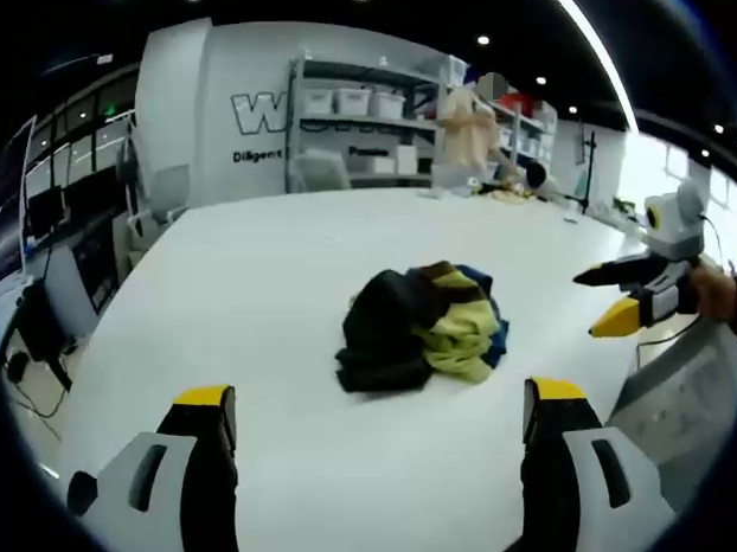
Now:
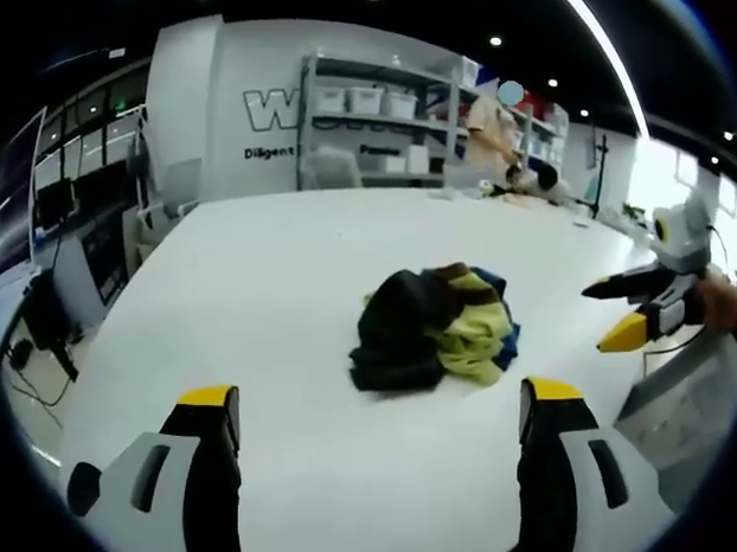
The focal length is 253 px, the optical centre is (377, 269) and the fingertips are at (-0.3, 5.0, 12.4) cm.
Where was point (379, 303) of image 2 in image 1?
[364, 304]
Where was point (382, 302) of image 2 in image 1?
[366, 303]
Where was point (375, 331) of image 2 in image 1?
[360, 331]
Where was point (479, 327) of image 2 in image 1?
[465, 325]
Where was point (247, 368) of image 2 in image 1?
[236, 371]
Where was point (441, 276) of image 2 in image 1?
[426, 275]
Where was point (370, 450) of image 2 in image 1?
[359, 451]
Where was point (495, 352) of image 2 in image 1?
[484, 349]
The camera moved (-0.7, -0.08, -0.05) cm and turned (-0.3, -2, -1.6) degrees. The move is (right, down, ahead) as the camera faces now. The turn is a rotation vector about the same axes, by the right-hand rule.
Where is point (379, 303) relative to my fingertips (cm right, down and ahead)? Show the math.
Match in image 1: (364, 304)
Lens distortion: small
Without the rotation = (364, 304) rotated by (0.3, 2, 1.6) degrees = (372, 302)
Shift in x = 372 − 379 = -7 px, too small to triangulate
Depth ≈ 24.7 cm
Right of the camera = (x − centre x) × depth / focal length = (379 − 377) × 24.7 / 253 = 0.2 cm
Down from the camera = (y − centre y) × depth / focal length = (303 − 269) × 24.7 / 253 = 3.3 cm
Offset = (right, down, depth) − fingertips = (0.2, 3.3, 24.7) − (-0.3, 5.0, 12.4) = (0.5, -1.7, 12.3) cm
Between the fingers? no
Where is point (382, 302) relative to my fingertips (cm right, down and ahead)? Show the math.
Match in image 1: (366, 303)
Lens distortion: small
Without the rotation = (366, 303) rotated by (0.3, 2, 1.6) degrees = (374, 301)
Shift in x = 374 − 382 = -8 px, too small to triangulate
Depth ≈ 24.6 cm
Right of the camera = (x − centre x) × depth / focal length = (382 − 377) × 24.6 / 253 = 0.5 cm
Down from the camera = (y − centre y) × depth / focal length = (302 − 269) × 24.6 / 253 = 3.2 cm
Offset = (right, down, depth) − fingertips = (0.5, 3.2, 24.6) − (-0.3, 5.0, 12.4) = (0.8, -1.8, 12.2) cm
Between the fingers? no
